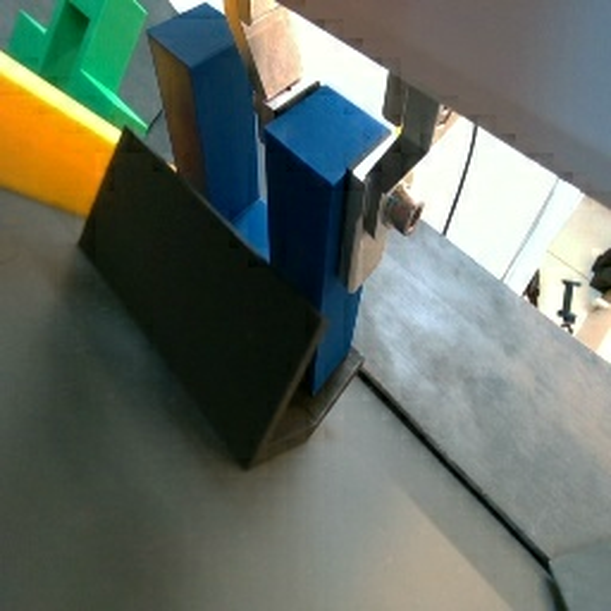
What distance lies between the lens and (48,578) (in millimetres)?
67

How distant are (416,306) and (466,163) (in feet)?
0.699

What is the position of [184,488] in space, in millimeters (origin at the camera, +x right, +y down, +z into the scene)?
(-32, 38, 106)

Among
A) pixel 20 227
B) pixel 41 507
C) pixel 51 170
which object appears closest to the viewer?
pixel 41 507

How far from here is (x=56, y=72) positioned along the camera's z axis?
1.007 ft

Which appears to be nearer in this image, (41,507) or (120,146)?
(41,507)

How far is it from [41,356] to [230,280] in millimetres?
61

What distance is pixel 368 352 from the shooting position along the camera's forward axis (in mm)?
359

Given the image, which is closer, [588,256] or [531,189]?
[531,189]

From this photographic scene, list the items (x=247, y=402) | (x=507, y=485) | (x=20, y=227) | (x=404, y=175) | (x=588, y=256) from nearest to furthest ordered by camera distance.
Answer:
(x=404, y=175), (x=247, y=402), (x=20, y=227), (x=507, y=485), (x=588, y=256)

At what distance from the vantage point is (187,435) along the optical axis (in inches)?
4.90

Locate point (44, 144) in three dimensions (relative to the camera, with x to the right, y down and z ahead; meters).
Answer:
(-0.120, -0.058, 0.174)

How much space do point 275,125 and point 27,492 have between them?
97 millimetres

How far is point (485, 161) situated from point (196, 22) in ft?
1.584

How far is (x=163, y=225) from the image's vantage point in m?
0.154

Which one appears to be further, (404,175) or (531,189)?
(531,189)

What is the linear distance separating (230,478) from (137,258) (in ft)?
0.271

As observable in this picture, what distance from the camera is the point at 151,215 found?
157 millimetres

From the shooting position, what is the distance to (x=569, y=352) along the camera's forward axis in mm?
383

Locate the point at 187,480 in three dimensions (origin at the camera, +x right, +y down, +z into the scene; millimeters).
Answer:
(-32, 38, 109)

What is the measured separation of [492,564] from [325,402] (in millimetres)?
130

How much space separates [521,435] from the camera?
0.330 m

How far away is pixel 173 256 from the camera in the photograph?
15.1cm
